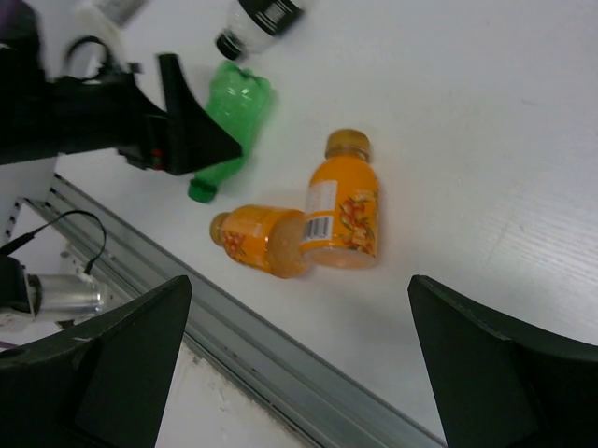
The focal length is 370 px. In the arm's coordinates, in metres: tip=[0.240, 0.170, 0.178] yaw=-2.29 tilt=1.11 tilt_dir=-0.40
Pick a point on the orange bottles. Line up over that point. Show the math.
Orange bottles: pixel (346, 210)
Spot straight below the gripper: (420, 287)
Offset right in the picture ≈ -0.035 m
Offset up in the picture ≈ 0.058 m
Picture right, in the arm's axes = (cos(yaw), sin(yaw)) = (cos(-2.29), sin(-2.29)) = (-0.659, -0.752)
Picture up, in the arm's axes = (-sin(yaw), cos(yaw)) = (0.752, -0.659)
Move = offset right * picture right + offset up * picture up = -0.035 * (-0.659, -0.752) + 0.058 * (0.752, -0.659) = (0.067, -0.012) m
Goal = tip + move = (0.240, 0.170) + (0.067, -0.012) = (0.307, 0.158) m
Length of the move = sqrt(0.067^2 + (-0.012)^2) = 0.068 m
Lined up before moving (within 0.02 m)? 0.068 >= 0.02, so no
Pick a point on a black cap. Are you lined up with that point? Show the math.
Black cap: pixel (228, 45)
Spot straight below the gripper: (420, 287)
Offset right in the picture ≈ -0.189 m
Offset up in the picture ≈ 0.278 m
Picture right, in the arm's axes = (cos(yaw), sin(yaw)) = (cos(-2.29), sin(-2.29)) = (-0.659, -0.752)
Picture up, in the arm's axes = (-sin(yaw), cos(yaw)) = (0.752, -0.659)
Move = offset right * picture right + offset up * picture up = -0.189 * (-0.659, -0.752) + 0.278 * (0.752, -0.659) = (0.334, -0.041) m
Goal = tip + move = (0.240, 0.170) + (0.334, -0.041) = (0.574, 0.129) m
Length of the move = sqrt(0.334^2 + (-0.041)^2) = 0.337 m
Lined up (within 0.02 m)? 0.337 >= 0.02, so no
